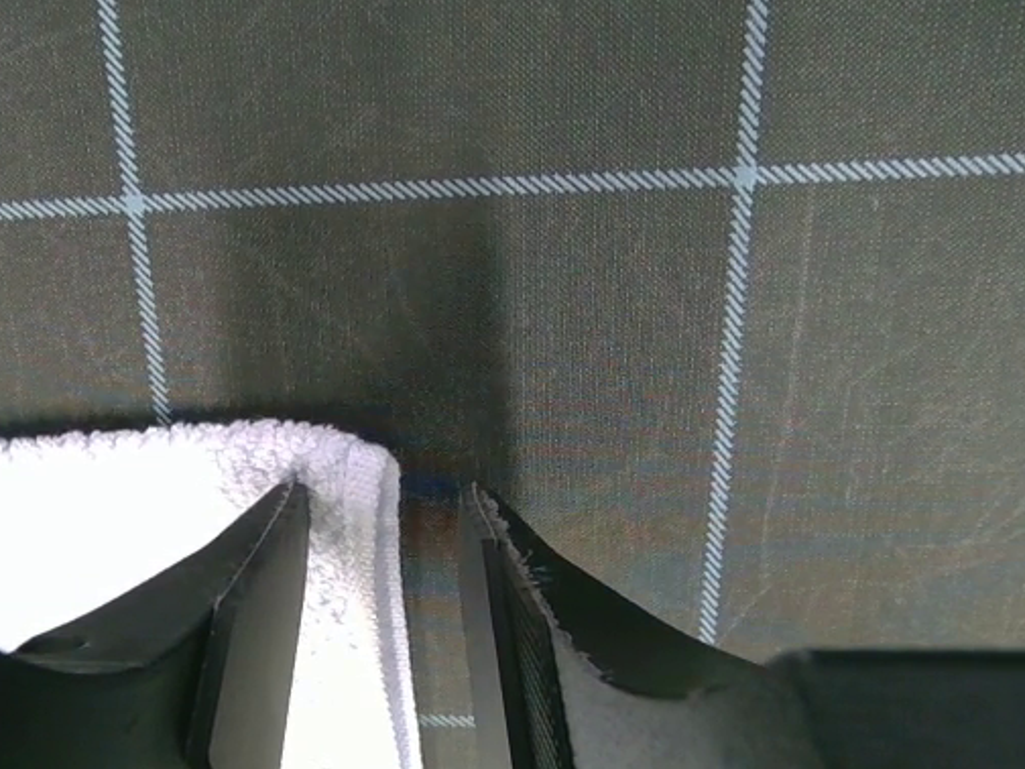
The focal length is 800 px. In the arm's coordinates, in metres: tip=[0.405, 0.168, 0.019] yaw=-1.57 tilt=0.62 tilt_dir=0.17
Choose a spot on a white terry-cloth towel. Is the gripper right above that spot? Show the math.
White terry-cloth towel: at (11, 538)
Spot straight below the gripper: (380, 510)
Offset right in the image ≈ -0.076 m
Offset up in the image ≈ -0.010 m
Image right, in the arm's axes = (cos(yaw), sin(yaw)) = (cos(-1.57), sin(-1.57)) = (0.001, -1.000)
Image up, in the arm's axes = (-sin(yaw), cos(yaw)) = (1.000, 0.001)
Move = offset right * image right + offset up * image up = -0.076 * (0.001, -1.000) + (-0.010) * (1.000, 0.001) = (-0.010, 0.076) m
New position = tip + move = (0.405, 0.168) + (-0.010, 0.076) = (0.395, 0.244) m
Length of the move = sqrt((-0.010)^2 + 0.076^2) = 0.077 m
Lined up (within 0.02 m)? 0.077 >= 0.02, so no
